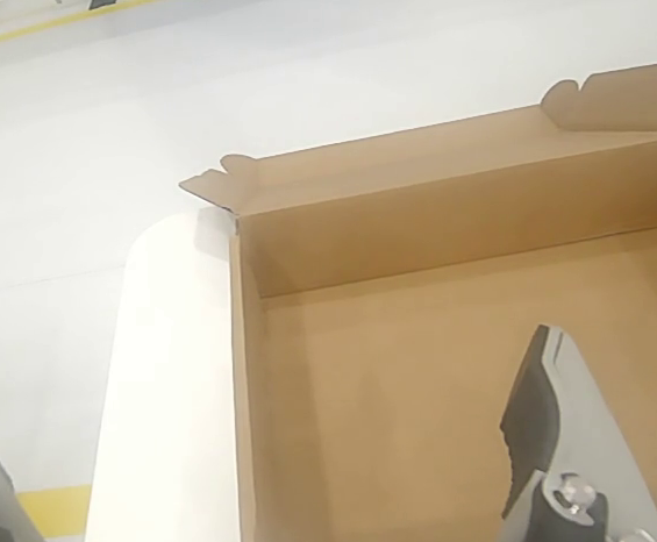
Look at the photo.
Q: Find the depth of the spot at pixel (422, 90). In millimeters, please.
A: 1858 mm
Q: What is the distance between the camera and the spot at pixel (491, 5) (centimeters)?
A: 217.0 cm
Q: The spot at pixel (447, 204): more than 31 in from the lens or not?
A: no
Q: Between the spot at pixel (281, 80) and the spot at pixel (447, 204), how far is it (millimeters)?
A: 1770 mm
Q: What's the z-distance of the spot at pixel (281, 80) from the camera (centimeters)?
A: 202.7 cm
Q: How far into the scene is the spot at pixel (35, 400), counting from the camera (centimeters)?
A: 124.0 cm
